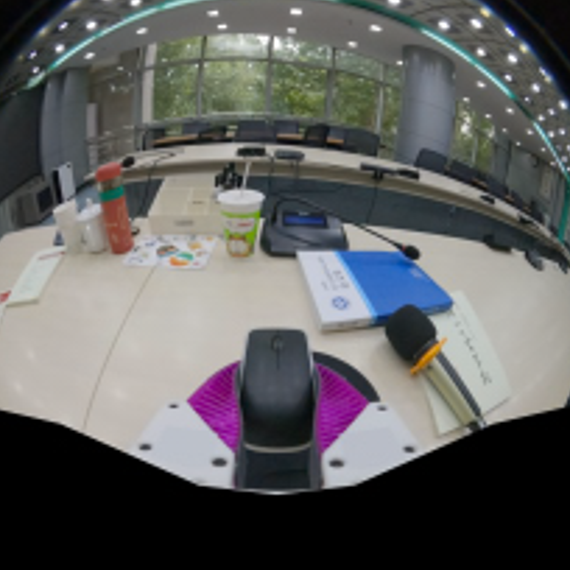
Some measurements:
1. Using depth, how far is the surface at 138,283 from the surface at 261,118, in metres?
5.11 meters
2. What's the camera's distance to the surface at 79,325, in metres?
0.32 meters
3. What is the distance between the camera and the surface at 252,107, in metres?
4.00 meters
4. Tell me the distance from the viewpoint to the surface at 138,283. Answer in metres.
0.43 meters
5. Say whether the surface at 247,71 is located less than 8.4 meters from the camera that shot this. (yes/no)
yes
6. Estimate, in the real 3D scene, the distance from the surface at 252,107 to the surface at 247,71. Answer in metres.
0.88 meters
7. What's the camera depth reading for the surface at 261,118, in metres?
4.20 meters
